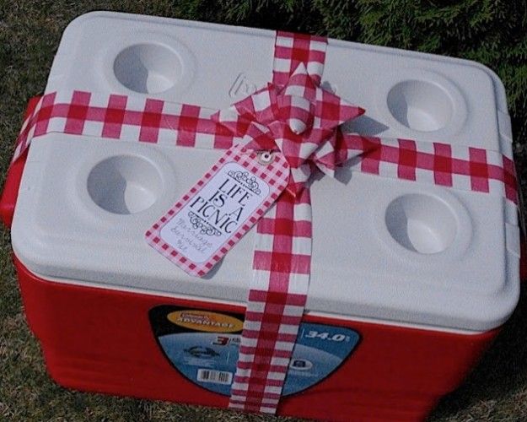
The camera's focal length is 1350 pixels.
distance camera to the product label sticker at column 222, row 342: 1.6m
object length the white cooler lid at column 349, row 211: 0.6m
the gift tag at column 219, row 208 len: 0.2m
